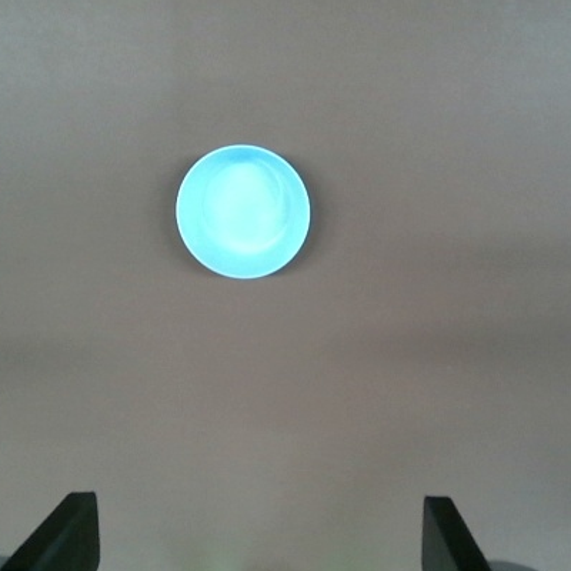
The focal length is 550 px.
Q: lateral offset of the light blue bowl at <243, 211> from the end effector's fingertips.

0.042 metres to the left

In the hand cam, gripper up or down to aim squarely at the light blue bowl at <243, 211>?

up

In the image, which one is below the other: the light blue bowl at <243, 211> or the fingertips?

the fingertips

